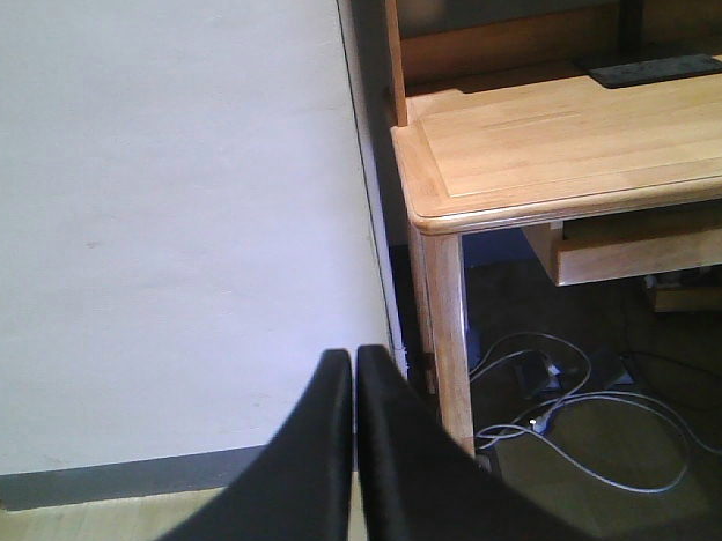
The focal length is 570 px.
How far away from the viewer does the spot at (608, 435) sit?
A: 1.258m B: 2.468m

A

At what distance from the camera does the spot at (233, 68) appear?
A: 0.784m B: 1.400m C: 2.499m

A

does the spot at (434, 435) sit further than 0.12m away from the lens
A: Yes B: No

B

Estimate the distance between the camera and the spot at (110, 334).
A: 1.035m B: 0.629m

A

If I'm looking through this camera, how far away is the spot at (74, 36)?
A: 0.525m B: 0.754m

B

